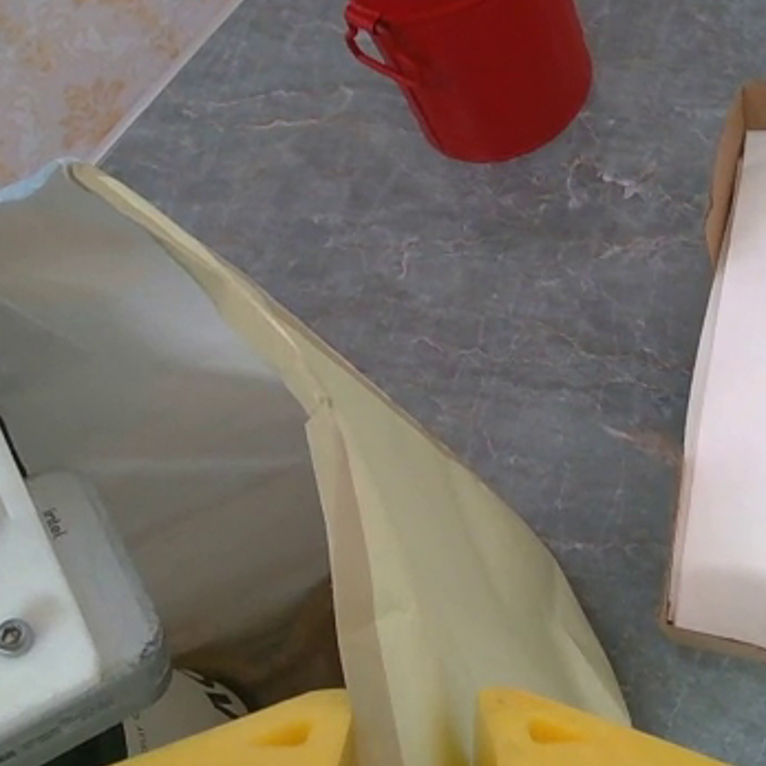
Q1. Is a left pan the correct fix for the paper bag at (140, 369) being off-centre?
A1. yes

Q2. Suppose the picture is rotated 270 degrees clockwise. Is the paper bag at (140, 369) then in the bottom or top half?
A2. bottom

